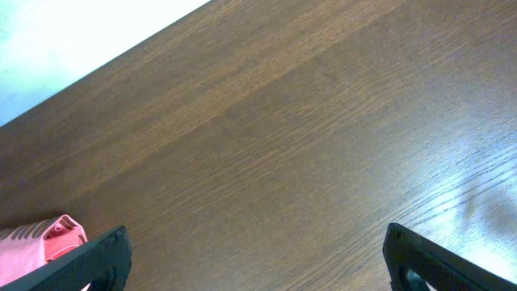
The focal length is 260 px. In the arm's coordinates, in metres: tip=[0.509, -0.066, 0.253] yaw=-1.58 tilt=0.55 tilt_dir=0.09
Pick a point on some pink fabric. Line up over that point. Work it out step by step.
Pink fabric: pixel (36, 242)
Spot straight below the gripper: (270, 188)
Gap right in the image ~ -0.276 m
Gap up in the image ~ -0.066 m
Image right, in the arm's axes = (cos(yaw), sin(yaw)) = (cos(-1.58), sin(-1.58)) = (-0.009, -1.000)
Image up, in the arm's axes = (-sin(yaw), cos(yaw)) = (1.000, -0.009)
Move = gap right * image right + gap up * image up = -0.276 * (-0.009, -1.000) + (-0.066) * (1.000, -0.009) = (-0.064, 0.277) m
Target = tip + move = (0.509, -0.066) + (-0.064, 0.277) = (0.445, 0.211) m
Distance to move = sqrt((-0.064)**2 + 0.277**2) = 0.284 m
Lined up to begin with (within 0.02 m)? 0.284 >= 0.02, so no
